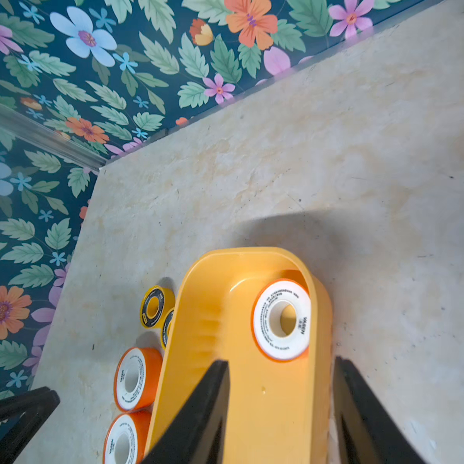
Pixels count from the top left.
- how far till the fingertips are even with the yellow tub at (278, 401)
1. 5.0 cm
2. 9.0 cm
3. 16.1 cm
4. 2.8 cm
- 2.
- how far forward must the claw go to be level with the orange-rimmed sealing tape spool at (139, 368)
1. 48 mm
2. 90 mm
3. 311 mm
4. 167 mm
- 4.
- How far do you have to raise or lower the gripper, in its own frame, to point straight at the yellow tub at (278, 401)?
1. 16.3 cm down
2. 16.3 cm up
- 1.
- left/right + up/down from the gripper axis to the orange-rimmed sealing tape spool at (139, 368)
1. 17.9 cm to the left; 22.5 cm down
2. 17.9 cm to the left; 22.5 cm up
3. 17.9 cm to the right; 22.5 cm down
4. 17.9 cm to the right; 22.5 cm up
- 1.
